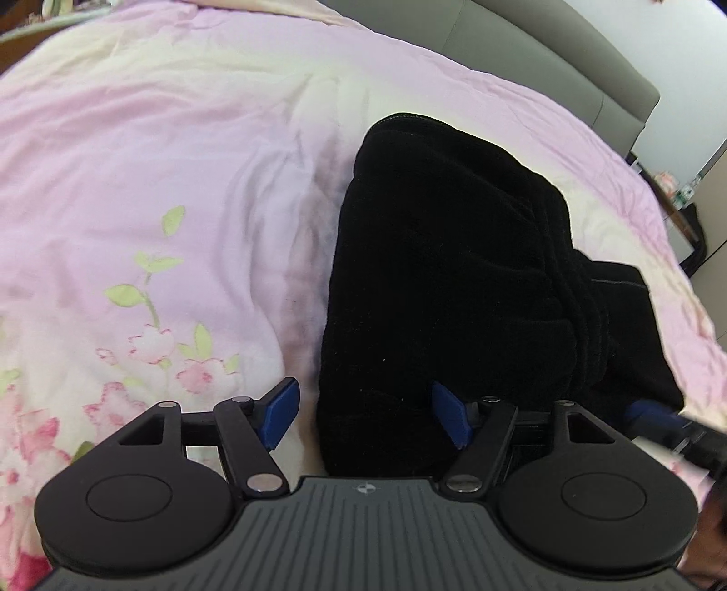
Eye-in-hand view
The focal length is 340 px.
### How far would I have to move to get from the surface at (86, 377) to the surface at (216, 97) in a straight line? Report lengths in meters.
0.317

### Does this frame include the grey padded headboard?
Yes

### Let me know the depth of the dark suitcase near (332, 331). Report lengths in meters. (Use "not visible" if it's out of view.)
not visible

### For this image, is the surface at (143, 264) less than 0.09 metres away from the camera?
No

